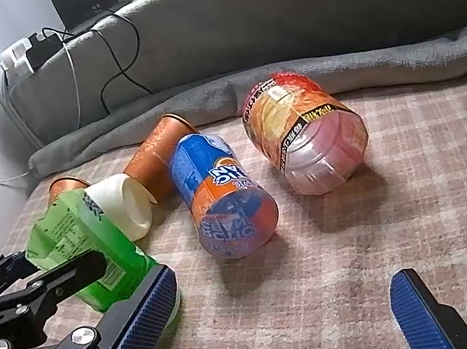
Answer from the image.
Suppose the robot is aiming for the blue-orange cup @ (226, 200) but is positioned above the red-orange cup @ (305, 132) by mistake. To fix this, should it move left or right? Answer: left
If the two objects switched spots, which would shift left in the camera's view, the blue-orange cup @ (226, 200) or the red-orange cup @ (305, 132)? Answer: the red-orange cup
